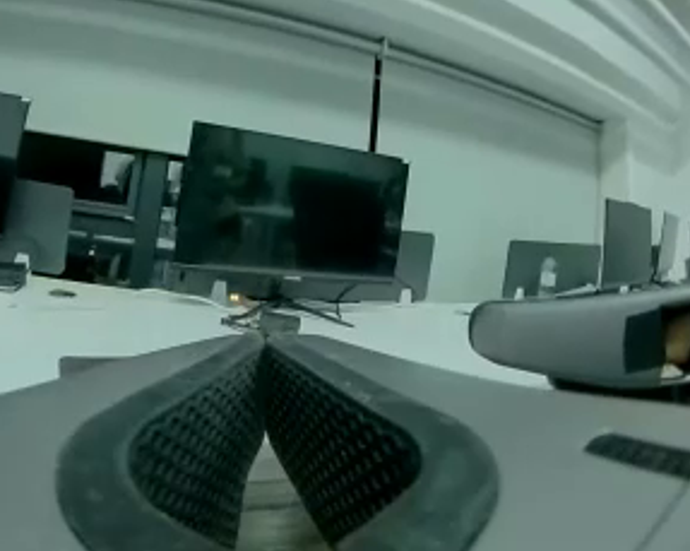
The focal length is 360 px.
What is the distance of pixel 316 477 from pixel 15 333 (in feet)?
2.171

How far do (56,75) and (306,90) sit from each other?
3.030 feet

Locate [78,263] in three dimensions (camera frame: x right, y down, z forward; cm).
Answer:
(-91.8, 1.0, 106.9)

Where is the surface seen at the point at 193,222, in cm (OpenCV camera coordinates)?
(-34.4, -11.0, 77.8)

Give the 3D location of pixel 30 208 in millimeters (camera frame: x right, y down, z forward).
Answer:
(-784, -122, 690)

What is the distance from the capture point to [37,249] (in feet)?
2.379

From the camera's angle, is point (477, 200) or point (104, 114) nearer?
point (104, 114)

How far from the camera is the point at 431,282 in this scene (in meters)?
1.664

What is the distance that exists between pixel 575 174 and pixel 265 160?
2.053 meters

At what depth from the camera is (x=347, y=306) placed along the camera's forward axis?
1.136m

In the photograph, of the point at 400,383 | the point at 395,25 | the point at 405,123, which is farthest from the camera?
the point at 405,123

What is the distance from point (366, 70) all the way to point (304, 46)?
0.935 feet

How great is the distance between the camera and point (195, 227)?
30.87 inches

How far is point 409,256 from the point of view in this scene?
1221 millimetres

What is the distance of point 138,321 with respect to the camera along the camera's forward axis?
70.2 cm

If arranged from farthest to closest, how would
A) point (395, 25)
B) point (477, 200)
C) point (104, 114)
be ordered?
point (477, 200)
point (395, 25)
point (104, 114)

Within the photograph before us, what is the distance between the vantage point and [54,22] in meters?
0.757

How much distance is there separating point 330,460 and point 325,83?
1.403 meters

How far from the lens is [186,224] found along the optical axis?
77.3 centimetres

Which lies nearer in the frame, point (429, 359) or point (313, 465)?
point (313, 465)

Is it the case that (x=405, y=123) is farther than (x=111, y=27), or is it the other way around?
(x=405, y=123)

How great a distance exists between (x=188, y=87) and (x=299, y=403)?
1256 millimetres

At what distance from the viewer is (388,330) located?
972 mm
